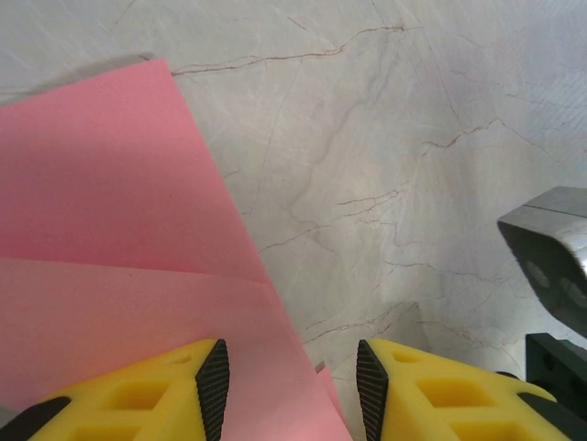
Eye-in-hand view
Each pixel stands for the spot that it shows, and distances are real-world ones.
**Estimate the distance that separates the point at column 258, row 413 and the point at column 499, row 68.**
197 millimeters

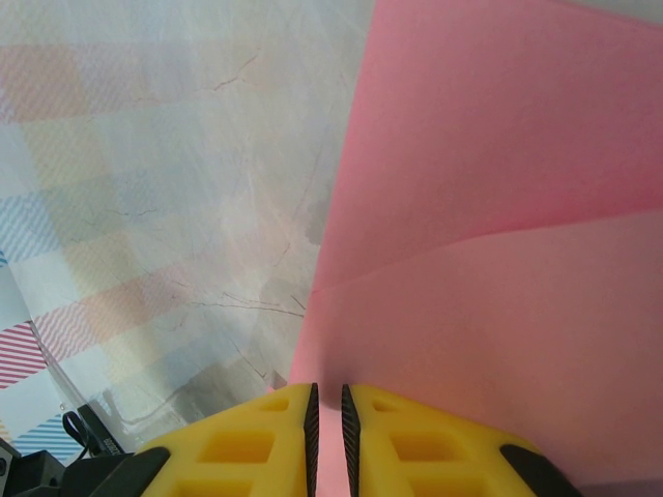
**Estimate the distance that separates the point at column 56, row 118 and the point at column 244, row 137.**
131 millimeters

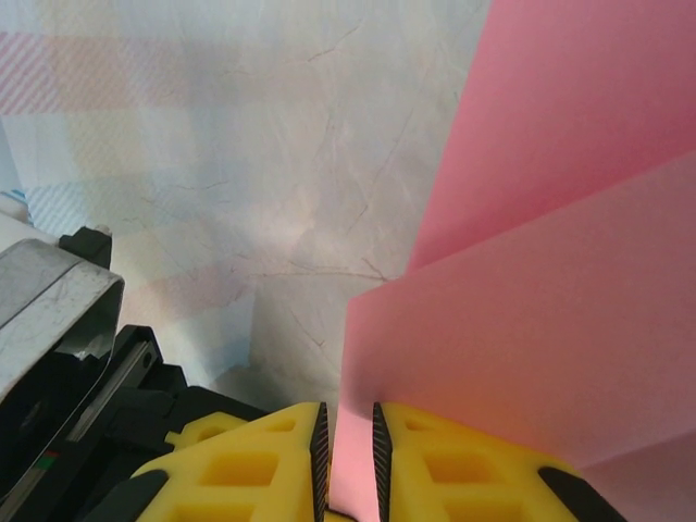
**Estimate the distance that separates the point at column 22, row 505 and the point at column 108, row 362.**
50 millimeters

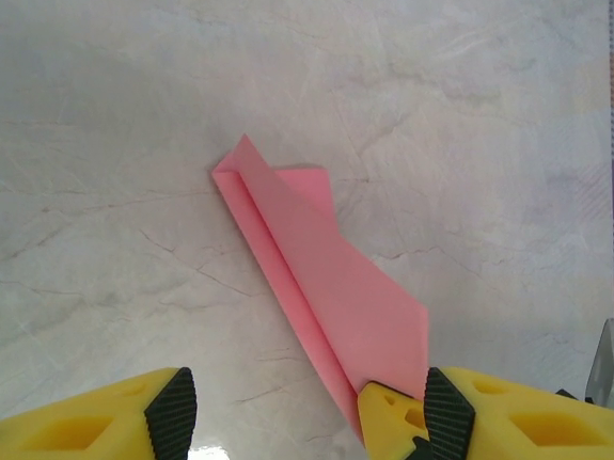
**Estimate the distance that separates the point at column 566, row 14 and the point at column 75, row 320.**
597 millimeters

